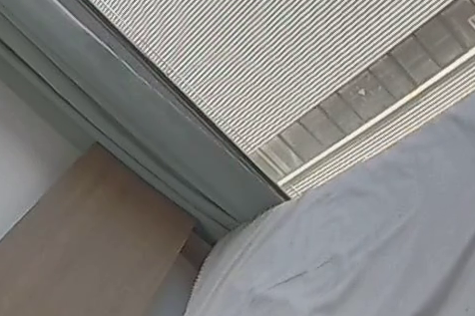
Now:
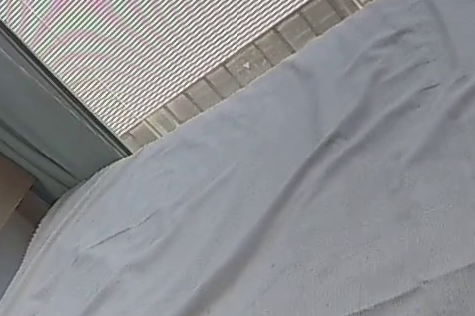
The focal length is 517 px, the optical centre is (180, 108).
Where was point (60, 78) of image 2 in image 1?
[221, 126]
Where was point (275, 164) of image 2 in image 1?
[454, 215]
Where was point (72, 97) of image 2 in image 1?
[233, 144]
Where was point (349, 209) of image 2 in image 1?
out of view
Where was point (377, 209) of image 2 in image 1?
out of view
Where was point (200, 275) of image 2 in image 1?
out of view
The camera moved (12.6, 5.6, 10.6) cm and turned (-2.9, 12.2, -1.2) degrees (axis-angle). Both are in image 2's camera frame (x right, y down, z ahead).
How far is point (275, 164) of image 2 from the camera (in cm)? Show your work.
In image 1: (454, 215)
Lens distortion: too large to triangulate
Estimated depth ≈ 73.4 cm
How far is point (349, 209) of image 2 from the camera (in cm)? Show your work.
In image 1: out of view, so can't triangulate
Estimated depth ≈ 53.7 cm
